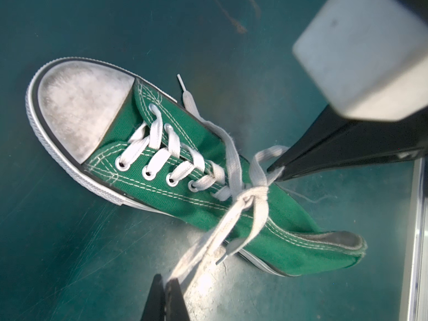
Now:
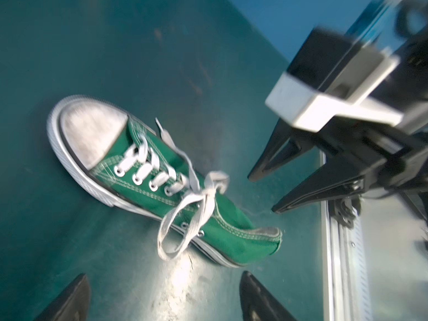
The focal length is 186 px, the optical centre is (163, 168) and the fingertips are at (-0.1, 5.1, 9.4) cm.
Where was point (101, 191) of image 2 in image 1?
[102, 190]
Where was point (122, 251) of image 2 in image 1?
[136, 257]
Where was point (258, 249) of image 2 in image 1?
[324, 263]
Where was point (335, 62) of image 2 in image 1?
out of view
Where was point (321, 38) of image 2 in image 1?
out of view
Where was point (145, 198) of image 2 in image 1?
[161, 198]
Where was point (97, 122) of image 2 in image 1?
[88, 94]
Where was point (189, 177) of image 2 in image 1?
[226, 166]
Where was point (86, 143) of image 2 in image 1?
[74, 127]
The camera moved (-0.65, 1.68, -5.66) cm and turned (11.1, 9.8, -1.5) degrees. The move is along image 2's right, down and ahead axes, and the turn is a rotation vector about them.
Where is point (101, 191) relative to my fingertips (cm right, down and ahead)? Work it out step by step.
Match in image 1: (102, 190)
Lens distortion: small
Without the rotation = (102, 190) rotated by (-11.1, -9.8, 1.5) degrees = (59, 229)
Disparity in x = 59 - 101 = -42 px
Pixels from centre = 59 - 163 = -104 px
Depth = (focal length * move right - pixels from centre * move ahead) / disparity = (186 * (-0.65) - (-104) * (-5.66)) / (-42) = (-120.9 - 588.64) / (-42) = -709.54 / (-42) = 16.9 cm
Right of the camera ≈ -5.7 cm
Down from the camera ≈ 1.9 cm
Offset = (right, down, depth) - fingertips = (-5.7, 1.9, 16.9) - (-0.1, 5.1, 9.4) = (-5.6, -3.2, 7.5) cm
Between the fingers? no
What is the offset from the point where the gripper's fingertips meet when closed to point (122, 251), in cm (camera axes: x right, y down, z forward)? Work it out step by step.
Match in image 1: (136, 257)
Lens distortion: small
Without the rotation = (136, 257) rotated by (-11.1, -9.8, 1.5) degrees = (93, 311)
Disparity in y = 311 - 251 = 60 px
Pixels from centre = 311 - 168 = 143 px
Depth = (focal length * move down - pixels from centre * move ahead) / disparity = (186 * 1.68 - 143 * (-5.66)) / 60 = (312.48 - (-809.38)) / 60 = 1121.86 / 60 = 18.7 cm
Right of the camera ≈ -4.2 cm
Down from the camera ≈ 7.7 cm
Offset = (right, down, depth) - fingertips = (-4.2, 7.7, 18.7) - (-0.1, 5.1, 9.4) = (-4.1, 2.6, 9.3) cm
Between the fingers? no
